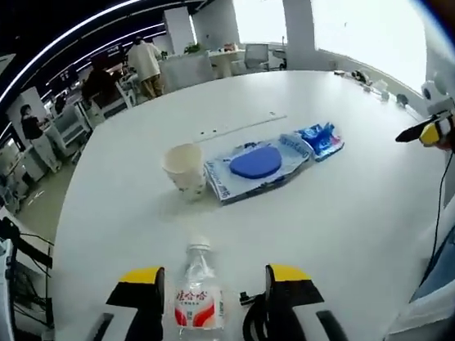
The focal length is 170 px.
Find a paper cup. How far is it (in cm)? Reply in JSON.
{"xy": [184, 168], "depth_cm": 25.3}
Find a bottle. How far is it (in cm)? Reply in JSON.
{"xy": [199, 311], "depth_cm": 14.0}
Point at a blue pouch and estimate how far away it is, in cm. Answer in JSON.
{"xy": [321, 139], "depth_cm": 34.0}
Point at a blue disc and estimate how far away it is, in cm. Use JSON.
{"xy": [256, 166], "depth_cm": 31.5}
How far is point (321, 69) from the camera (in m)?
1.115
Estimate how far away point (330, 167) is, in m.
0.303
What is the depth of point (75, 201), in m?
0.367
